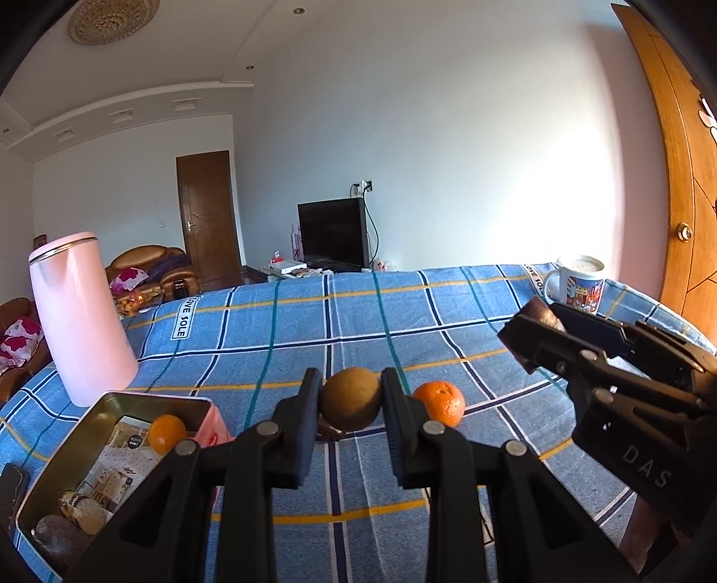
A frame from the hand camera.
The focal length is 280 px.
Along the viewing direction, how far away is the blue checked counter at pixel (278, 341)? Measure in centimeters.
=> It's about 35.8 centimeters away.
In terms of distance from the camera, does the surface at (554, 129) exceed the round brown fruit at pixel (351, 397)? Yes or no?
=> Yes.
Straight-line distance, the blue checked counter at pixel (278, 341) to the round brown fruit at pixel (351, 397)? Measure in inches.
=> Just about 10.8 inches.
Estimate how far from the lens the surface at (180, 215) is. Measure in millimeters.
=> Around 3387 millimeters.
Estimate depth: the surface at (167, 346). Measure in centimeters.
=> Roughly 35.2 centimeters.
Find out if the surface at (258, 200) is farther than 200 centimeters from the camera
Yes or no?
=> Yes.
